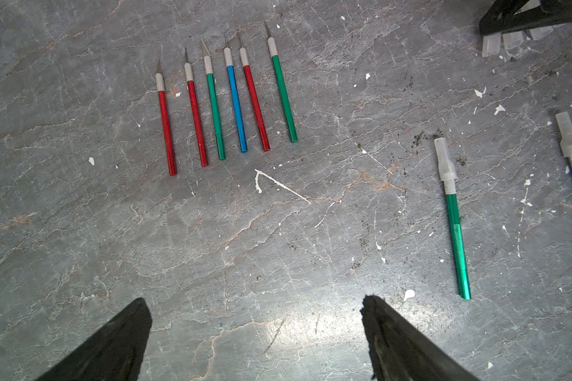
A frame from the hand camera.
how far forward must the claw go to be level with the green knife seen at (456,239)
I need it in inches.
Close to 4.2 in.
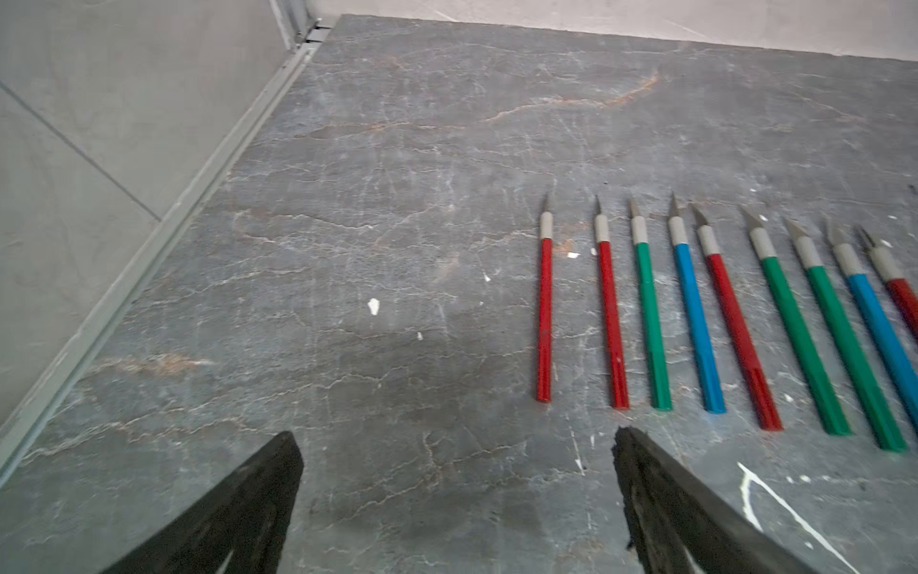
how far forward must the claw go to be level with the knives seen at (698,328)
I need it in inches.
Close to 3.3 in.
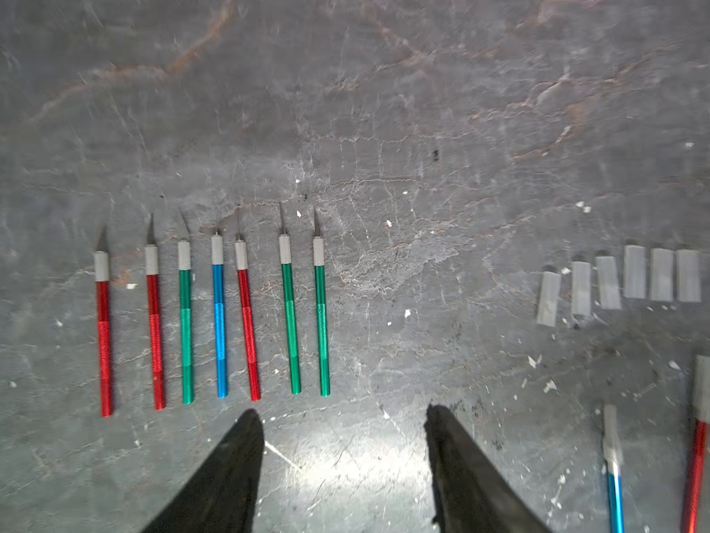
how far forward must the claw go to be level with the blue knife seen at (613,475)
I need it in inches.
Close to 3.4 in.
